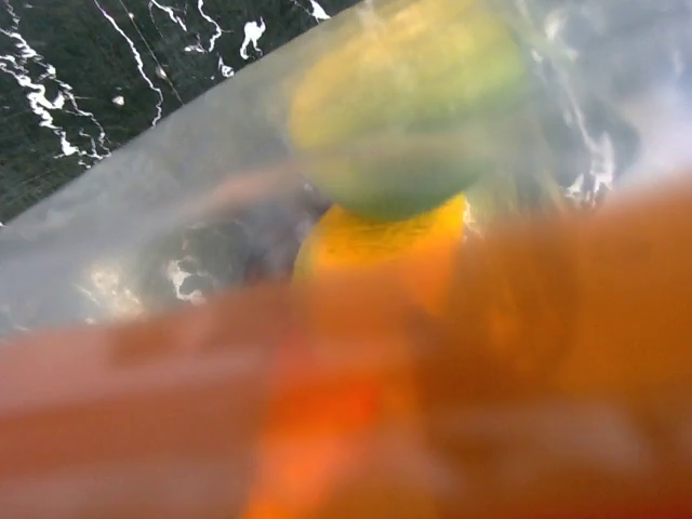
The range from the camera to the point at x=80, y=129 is 222mm.
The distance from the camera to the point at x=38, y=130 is 216mm.
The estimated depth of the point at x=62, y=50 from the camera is 211mm.
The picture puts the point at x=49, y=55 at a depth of 210mm.
